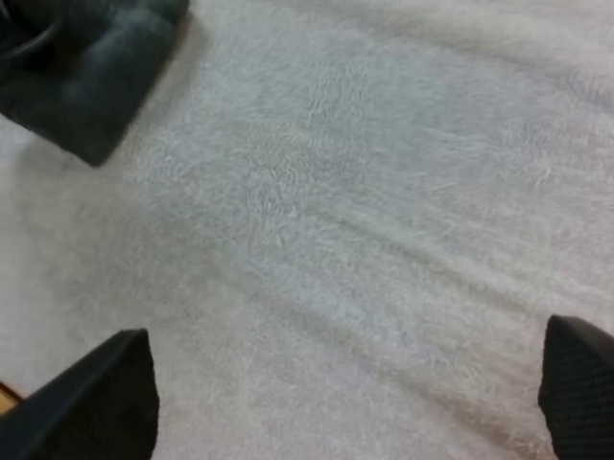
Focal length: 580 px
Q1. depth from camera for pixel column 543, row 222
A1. 14.3 inches

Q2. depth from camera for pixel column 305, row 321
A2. 15.5 inches

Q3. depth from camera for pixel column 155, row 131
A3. 18.8 inches

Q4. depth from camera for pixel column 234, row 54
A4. 18.7 inches

